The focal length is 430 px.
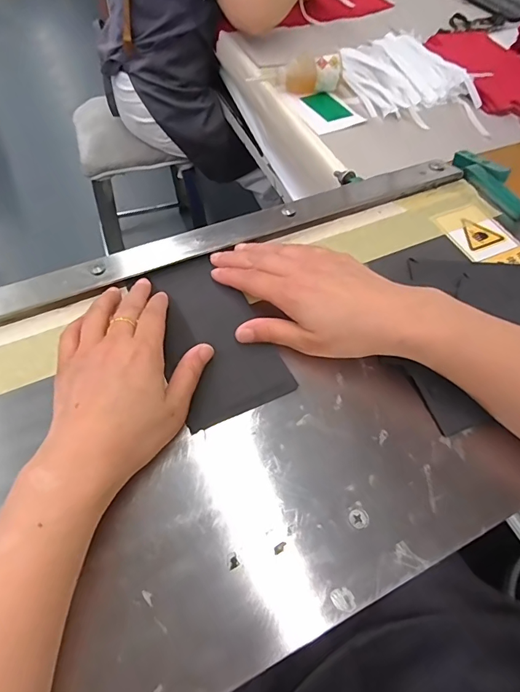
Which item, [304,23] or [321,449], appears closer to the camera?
[321,449]

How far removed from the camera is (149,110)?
0.98m

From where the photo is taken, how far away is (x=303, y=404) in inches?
12.35

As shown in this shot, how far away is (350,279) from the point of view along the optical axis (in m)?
0.31

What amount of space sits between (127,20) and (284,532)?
3.342 ft

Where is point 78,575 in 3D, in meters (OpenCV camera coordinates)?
(-0.098, 0.124, 0.230)

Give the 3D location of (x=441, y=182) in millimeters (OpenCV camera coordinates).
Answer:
(190, -172, 454)

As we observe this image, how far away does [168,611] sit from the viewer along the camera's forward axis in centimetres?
24.4

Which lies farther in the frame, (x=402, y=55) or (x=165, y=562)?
(x=402, y=55)

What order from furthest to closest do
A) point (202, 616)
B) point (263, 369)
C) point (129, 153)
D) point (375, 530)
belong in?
point (129, 153), point (263, 369), point (375, 530), point (202, 616)

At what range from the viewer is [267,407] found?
0.31 m

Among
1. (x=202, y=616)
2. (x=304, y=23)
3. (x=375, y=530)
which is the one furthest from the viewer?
(x=304, y=23)

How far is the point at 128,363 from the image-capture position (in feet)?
0.88

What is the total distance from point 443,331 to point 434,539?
0.432ft

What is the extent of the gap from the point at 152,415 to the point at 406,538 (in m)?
0.18

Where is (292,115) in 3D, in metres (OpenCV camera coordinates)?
(0.056, -0.400, 0.742)

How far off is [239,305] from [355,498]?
16.8 centimetres

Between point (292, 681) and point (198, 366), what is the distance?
0.33 m

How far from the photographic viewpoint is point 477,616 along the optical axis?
1.437 ft

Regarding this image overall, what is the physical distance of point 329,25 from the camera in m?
0.94

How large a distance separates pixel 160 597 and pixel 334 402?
167 millimetres

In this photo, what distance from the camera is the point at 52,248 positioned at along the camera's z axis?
1869 millimetres

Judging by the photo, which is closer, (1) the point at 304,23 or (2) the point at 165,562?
(2) the point at 165,562
